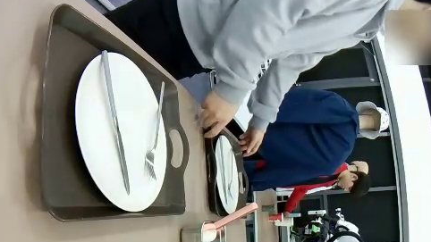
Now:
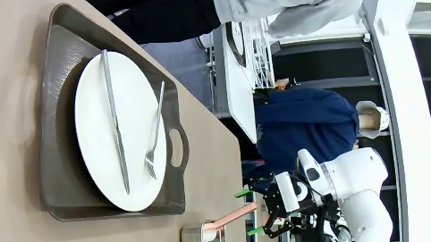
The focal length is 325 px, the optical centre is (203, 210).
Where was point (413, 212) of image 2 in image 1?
[413, 213]
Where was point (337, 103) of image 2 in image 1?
[337, 103]
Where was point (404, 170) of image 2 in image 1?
[404, 169]
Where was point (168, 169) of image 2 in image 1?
[168, 169]
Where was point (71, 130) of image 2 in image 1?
[72, 131]
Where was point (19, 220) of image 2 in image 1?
[19, 220]
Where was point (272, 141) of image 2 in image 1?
[272, 142]
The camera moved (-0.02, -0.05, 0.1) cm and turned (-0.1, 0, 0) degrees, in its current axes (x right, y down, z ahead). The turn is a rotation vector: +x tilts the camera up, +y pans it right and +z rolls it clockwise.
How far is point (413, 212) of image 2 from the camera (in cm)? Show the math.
Match in image 1: (413, 213)
Lens distortion: too large to triangulate
Estimated depth ≈ 345.9 cm
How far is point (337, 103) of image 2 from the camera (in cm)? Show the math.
Match in image 1: (337, 103)
Lens distortion: too large to triangulate
Estimated depth ≈ 182.8 cm
